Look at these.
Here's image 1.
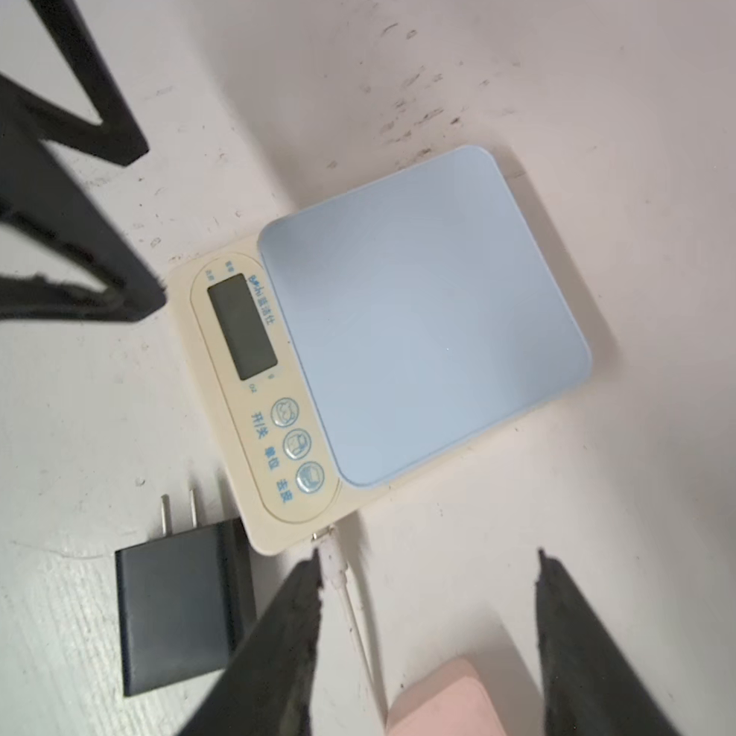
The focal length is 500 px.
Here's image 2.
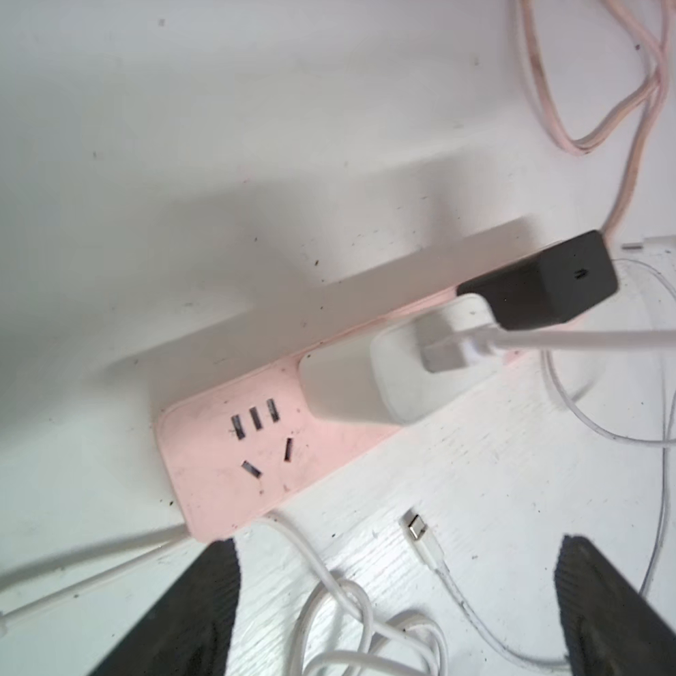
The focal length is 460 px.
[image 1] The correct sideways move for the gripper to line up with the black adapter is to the left.
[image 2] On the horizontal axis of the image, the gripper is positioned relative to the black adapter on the left.
